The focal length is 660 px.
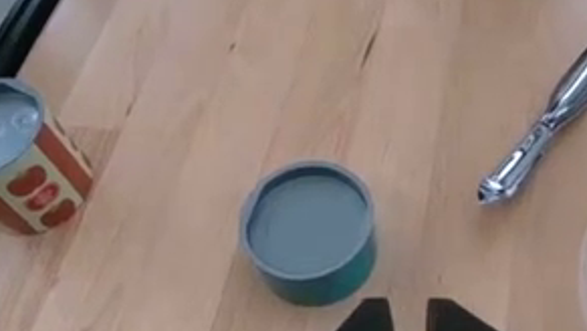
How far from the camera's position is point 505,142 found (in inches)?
13.95

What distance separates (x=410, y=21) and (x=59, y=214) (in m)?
0.240

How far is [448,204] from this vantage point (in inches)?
13.32

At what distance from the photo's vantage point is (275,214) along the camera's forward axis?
12.71 inches

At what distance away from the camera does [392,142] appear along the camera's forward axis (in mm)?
368

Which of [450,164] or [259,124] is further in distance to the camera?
[259,124]

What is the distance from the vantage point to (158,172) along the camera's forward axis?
0.386 meters

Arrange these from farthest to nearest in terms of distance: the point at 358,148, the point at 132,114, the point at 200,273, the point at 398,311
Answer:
the point at 132,114, the point at 358,148, the point at 200,273, the point at 398,311

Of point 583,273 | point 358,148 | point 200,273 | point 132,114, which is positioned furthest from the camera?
point 132,114

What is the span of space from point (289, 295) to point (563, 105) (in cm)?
18.2

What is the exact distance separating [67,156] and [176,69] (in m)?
0.098

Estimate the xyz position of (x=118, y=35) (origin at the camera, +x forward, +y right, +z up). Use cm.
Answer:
(45.9, -11.6, 8.6)

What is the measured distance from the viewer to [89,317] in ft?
1.115

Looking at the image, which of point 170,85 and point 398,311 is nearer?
point 398,311

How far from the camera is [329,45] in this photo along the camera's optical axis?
16.46 inches

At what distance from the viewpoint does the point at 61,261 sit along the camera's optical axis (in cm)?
36.4

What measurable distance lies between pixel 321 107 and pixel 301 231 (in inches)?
3.95

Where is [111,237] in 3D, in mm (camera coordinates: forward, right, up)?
(366, -99, -40)

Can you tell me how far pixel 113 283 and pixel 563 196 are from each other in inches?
9.44

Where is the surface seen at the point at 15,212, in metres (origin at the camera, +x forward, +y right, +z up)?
(0.360, -0.147, -0.026)

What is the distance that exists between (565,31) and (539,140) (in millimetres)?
92

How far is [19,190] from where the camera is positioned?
348mm

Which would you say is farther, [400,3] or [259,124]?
[400,3]
